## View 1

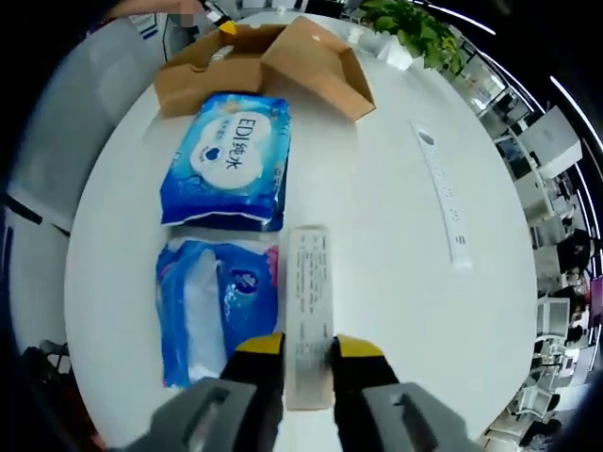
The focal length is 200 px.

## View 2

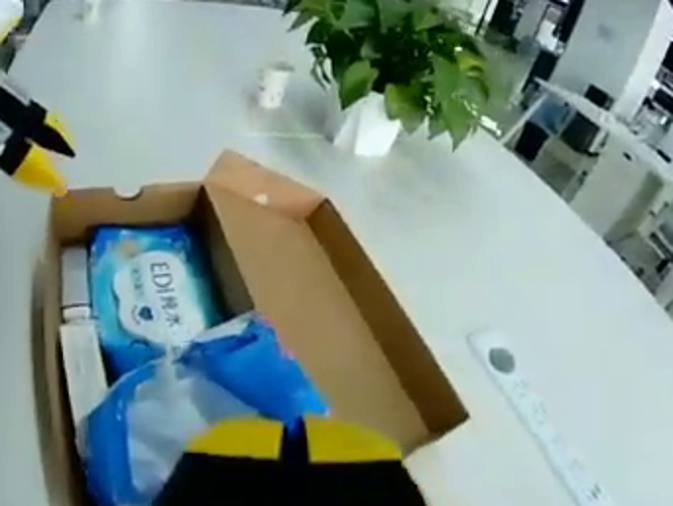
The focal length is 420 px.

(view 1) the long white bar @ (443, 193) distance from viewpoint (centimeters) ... 26.7
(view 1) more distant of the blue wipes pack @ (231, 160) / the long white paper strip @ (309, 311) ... blue wipes pack
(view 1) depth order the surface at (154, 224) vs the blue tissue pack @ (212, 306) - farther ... surface at (154, 224)
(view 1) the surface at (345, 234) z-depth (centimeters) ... 20.4
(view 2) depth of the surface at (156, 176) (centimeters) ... 50.7
